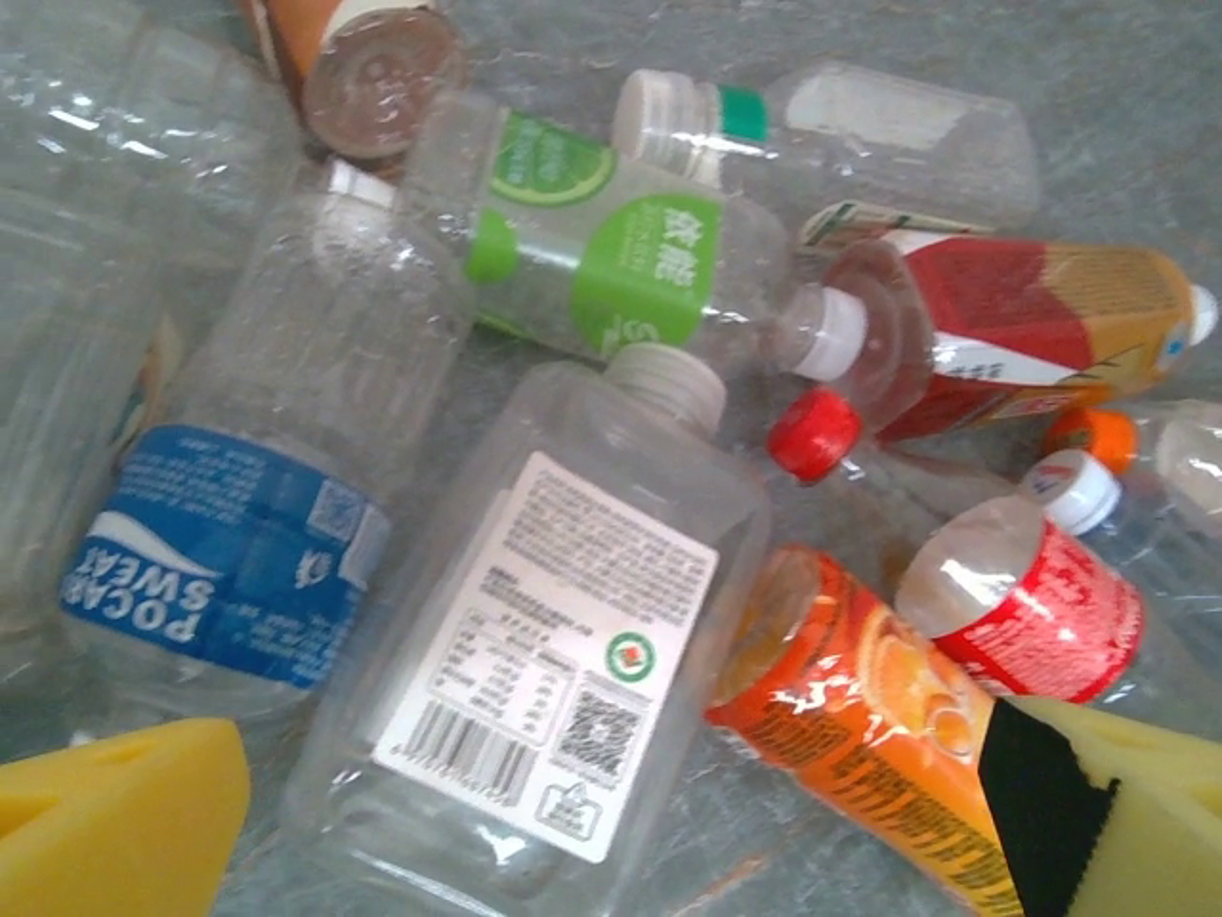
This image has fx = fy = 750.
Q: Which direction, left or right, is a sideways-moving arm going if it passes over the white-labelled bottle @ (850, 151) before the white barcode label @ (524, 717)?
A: Left
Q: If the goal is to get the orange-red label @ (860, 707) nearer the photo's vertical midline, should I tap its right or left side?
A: Right
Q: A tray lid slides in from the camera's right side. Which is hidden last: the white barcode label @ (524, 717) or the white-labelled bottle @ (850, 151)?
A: The white barcode label
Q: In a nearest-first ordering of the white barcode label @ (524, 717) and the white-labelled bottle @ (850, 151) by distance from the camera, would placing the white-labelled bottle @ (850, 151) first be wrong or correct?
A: Wrong
